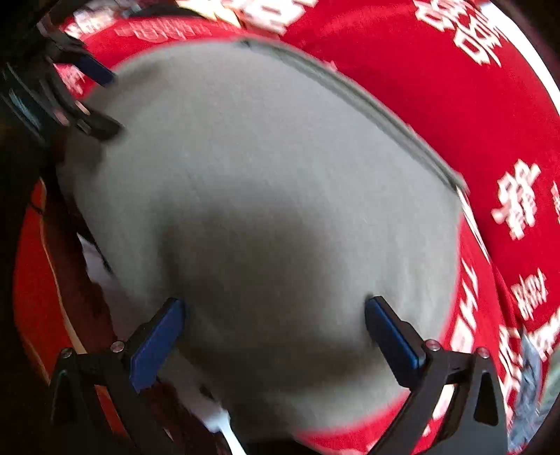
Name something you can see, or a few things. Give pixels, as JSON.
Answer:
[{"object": "red cloth", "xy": [455, 87]}]

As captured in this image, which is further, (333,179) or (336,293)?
(333,179)

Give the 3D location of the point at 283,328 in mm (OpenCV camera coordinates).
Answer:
(4, 43, 95)

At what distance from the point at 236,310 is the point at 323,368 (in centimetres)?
5.4

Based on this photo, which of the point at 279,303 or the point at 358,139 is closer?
the point at 279,303

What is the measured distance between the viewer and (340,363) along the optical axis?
9.5 cm

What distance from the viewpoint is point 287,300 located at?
0.323 ft

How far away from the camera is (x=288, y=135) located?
0.130 m

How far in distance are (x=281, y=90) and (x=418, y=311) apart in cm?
20.6

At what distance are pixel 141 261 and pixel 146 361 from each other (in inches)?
2.03

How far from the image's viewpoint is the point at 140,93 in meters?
0.112

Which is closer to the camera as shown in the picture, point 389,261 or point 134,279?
point 134,279

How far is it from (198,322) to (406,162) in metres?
0.235

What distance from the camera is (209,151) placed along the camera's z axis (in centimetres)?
10.7

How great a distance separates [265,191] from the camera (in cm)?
10.8

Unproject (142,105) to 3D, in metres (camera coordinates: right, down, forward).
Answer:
(-0.093, -0.093, 0.109)

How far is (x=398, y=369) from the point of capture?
0.218ft

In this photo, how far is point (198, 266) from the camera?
0.098 meters
